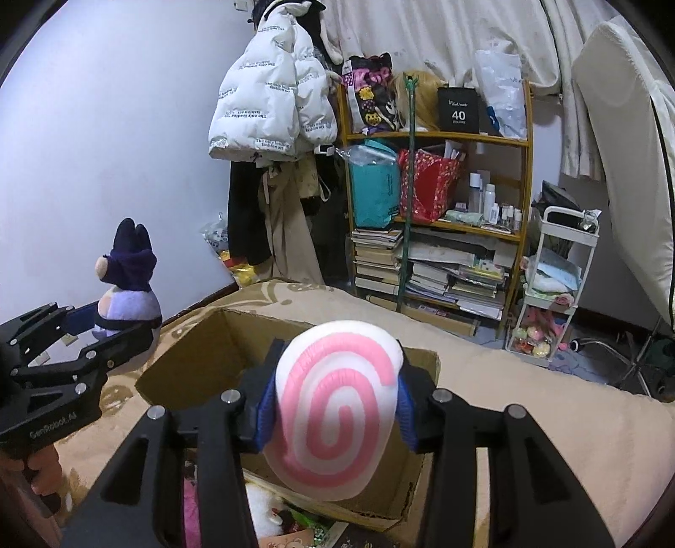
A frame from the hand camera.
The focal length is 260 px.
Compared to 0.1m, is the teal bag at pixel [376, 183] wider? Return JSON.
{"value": true}
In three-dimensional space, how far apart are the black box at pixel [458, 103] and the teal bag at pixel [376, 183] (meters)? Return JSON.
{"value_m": 0.423}
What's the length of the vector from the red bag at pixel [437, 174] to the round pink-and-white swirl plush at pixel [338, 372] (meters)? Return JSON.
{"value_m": 0.873}
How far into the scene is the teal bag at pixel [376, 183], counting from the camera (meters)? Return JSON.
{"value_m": 0.873}
